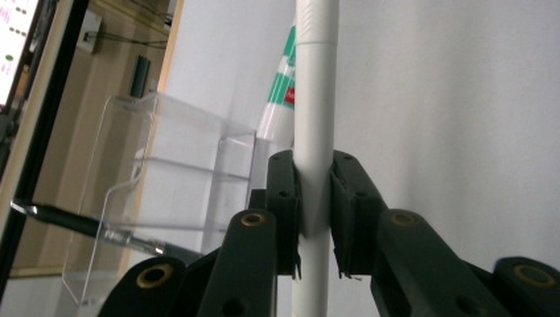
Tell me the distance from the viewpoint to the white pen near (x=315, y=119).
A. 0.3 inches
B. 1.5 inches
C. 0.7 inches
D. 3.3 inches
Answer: D. 3.3 inches
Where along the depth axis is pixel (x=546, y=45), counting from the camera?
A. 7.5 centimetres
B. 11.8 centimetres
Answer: B. 11.8 centimetres
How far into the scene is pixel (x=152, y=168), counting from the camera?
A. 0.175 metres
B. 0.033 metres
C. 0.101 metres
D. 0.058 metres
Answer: A. 0.175 metres
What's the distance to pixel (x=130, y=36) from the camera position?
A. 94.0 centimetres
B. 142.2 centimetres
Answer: B. 142.2 centimetres
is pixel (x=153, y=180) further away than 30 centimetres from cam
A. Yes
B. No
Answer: B. No
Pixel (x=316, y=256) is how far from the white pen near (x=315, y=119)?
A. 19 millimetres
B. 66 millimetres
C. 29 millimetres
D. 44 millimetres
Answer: D. 44 millimetres
